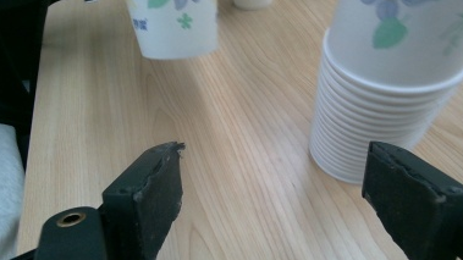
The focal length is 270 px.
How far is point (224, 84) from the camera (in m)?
0.271
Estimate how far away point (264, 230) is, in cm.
18.3
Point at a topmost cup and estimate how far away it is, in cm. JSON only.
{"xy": [403, 39], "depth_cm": 10.5}
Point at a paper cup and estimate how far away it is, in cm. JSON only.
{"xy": [175, 22], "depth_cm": 15.4}
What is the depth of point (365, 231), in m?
0.176
